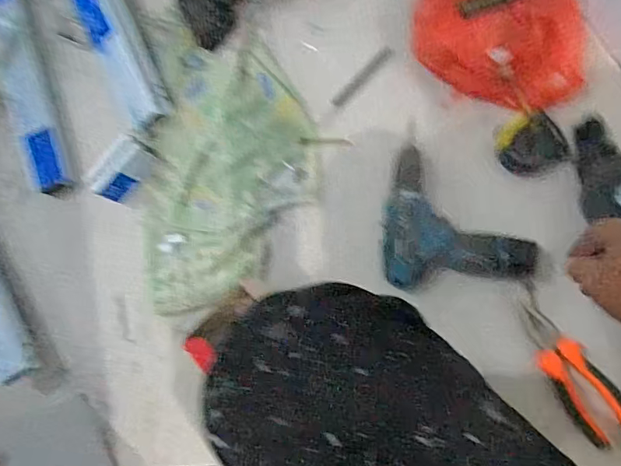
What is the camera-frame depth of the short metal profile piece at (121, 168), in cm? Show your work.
Edge pixels: (145, 143), (99, 195)
True span across the line of sight ≈ 10.3 cm
Apparent span = √((145 − 99)² + (195 − 143)²) = 69 px
Focal length ≈ 490 px
Depth = focal length × true span ÷ apparent span = 490 × 10.3 ÷ 69 = 73.1 cm
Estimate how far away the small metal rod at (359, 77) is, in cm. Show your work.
Edge pixels: (391, 48), (333, 106)
True span across the line of sight ≈ 11.8 cm
Apparent span = √((391 − 333)² + (106 − 48)²) = 82 px
Depth = focal length × true span ÷ apparent span = 490 × 11.8 ÷ 82 = 70.5 cm
